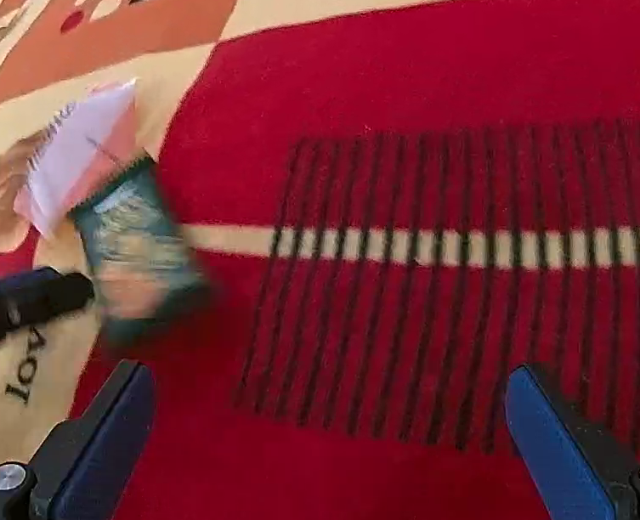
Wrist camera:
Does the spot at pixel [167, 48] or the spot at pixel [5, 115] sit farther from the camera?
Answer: spot at pixel [5, 115]
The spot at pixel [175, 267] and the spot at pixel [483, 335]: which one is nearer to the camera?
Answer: spot at pixel [483, 335]
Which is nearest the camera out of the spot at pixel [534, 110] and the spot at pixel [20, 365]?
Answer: spot at pixel [534, 110]
